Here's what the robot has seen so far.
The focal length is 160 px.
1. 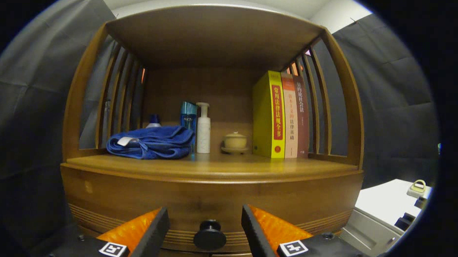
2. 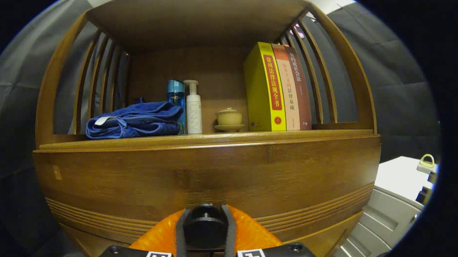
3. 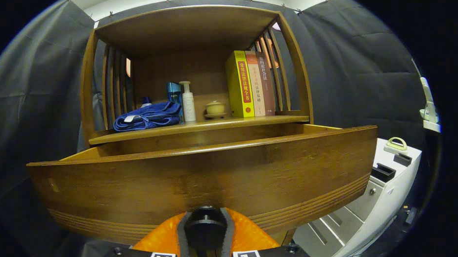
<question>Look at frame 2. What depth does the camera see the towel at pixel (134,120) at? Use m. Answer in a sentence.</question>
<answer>The towel at pixel (134,120) appears at a camera distance of 0.235 meters.</answer>
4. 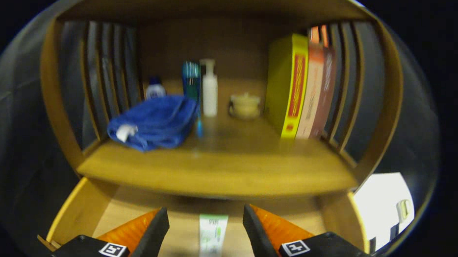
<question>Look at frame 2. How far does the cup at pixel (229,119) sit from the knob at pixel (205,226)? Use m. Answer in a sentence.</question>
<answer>The estimated distance from the cup at pixel (229,119) to the knob at pixel (205,226) is 0.373 meters.</answer>
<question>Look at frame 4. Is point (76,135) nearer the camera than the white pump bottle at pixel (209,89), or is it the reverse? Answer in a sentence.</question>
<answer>Out of point (76,135) and the white pump bottle at pixel (209,89), closest to the camera is point (76,135).</answer>
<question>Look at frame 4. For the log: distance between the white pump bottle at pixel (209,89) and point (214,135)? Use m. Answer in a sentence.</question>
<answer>A straight line from the white pump bottle at pixel (209,89) to point (214,135) would be 0.178 meters long.</answer>
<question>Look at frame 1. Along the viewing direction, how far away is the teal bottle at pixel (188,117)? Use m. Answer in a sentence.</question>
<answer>The teal bottle at pixel (188,117) sits 0.502 meters from the camera.</answer>
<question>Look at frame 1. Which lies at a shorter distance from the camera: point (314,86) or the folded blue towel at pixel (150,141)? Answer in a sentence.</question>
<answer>Between point (314,86) and the folded blue towel at pixel (150,141), the one more in the foreground is the folded blue towel at pixel (150,141).</answer>
